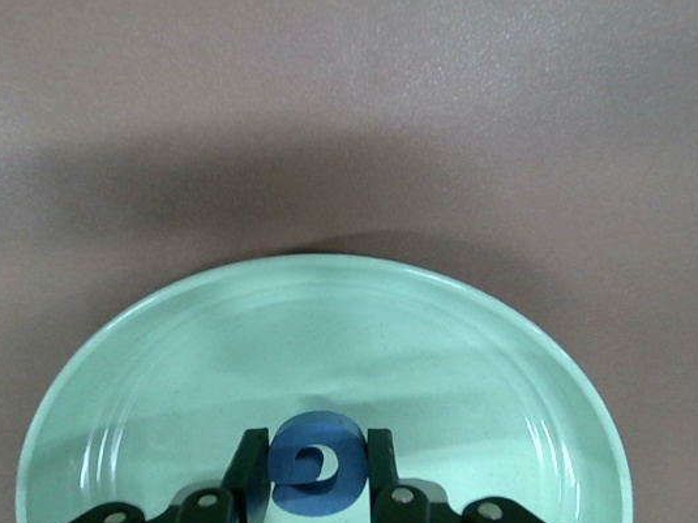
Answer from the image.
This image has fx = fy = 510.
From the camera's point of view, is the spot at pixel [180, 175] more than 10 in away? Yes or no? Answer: No.
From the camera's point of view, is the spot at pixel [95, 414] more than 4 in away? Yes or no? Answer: Yes.
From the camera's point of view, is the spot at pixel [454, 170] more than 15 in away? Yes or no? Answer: No.
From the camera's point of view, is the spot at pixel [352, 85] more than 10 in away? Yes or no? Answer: No.
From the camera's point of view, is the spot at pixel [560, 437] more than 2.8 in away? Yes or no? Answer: Yes.
